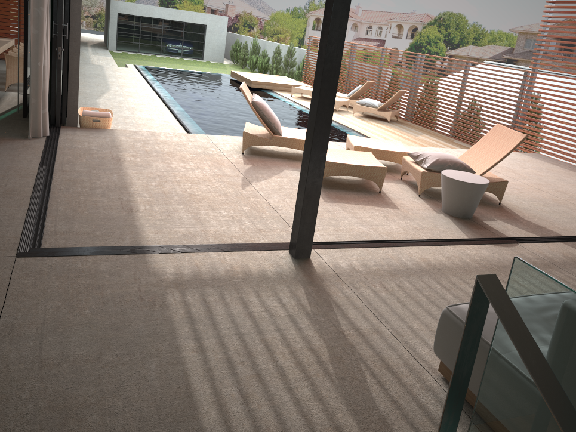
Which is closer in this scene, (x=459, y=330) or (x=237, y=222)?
(x=459, y=330)

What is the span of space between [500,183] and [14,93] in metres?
7.21

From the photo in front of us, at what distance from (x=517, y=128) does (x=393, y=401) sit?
9.02m

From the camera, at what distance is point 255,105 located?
6412mm

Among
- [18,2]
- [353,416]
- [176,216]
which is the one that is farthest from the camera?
[18,2]

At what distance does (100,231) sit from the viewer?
3.83 m

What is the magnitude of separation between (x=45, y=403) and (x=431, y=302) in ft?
7.52

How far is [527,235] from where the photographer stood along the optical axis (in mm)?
5083

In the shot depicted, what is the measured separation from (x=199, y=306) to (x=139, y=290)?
1.23ft

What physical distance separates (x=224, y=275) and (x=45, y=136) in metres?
3.75

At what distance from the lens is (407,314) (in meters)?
3.27

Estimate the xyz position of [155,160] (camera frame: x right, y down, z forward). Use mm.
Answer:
(-1452, -606, 5754)

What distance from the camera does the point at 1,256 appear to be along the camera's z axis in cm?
325

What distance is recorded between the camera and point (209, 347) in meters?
2.68

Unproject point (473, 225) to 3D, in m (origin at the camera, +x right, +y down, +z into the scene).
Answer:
(1.80, 0.09, 5.13)

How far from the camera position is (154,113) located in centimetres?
986

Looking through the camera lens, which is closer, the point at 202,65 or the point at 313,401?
the point at 313,401

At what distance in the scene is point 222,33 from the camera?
103 feet

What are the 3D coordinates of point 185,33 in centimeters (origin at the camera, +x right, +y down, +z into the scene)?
(-616, -1092, 3083)

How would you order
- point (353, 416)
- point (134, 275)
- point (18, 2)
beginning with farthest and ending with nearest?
point (18, 2)
point (134, 275)
point (353, 416)

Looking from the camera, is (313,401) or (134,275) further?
(134,275)

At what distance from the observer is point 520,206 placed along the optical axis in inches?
237

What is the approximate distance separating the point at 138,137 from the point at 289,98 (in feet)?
28.3
